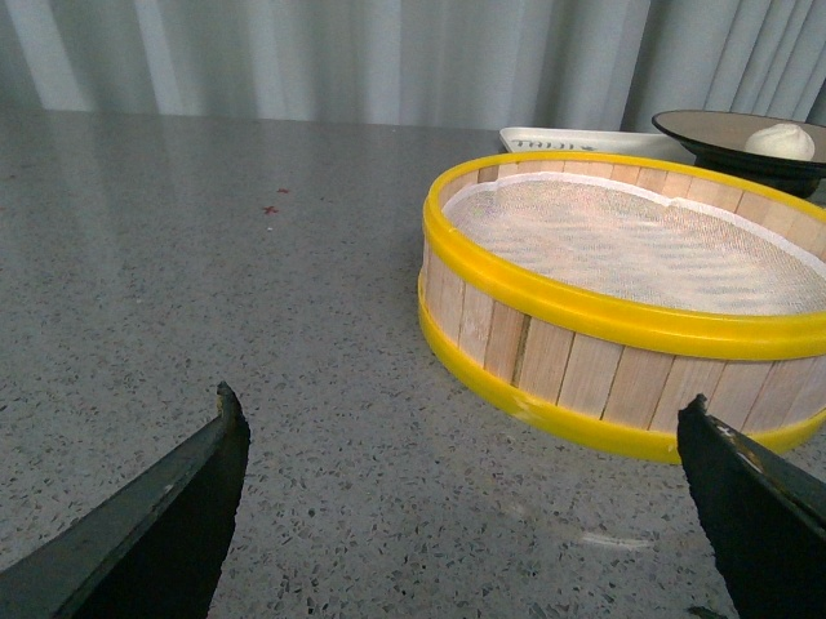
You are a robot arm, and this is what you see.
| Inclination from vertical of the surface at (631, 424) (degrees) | 7 |
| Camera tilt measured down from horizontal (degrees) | 32 |
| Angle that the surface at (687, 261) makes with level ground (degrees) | 1 |
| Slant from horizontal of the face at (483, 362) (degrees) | 85 |
